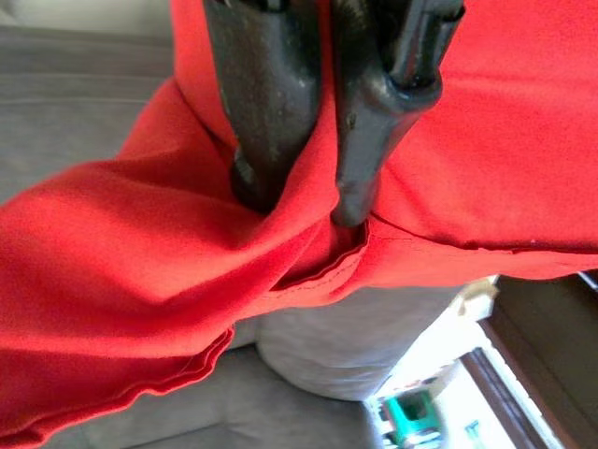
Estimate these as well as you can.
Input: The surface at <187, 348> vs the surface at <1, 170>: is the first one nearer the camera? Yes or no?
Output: yes
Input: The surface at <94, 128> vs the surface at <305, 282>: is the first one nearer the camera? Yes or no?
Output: no
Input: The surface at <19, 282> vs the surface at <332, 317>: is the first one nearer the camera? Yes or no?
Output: yes
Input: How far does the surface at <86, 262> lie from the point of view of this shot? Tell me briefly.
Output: The range from the camera to the surface at <86, 262> is 68 mm.
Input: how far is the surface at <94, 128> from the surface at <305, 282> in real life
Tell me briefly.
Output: The real-world distance between the surface at <305, 282> and the surface at <94, 128> is approximately 397 mm.
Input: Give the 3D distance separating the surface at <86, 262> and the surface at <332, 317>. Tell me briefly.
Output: The surface at <86, 262> and the surface at <332, 317> sit about 510 mm from each other.
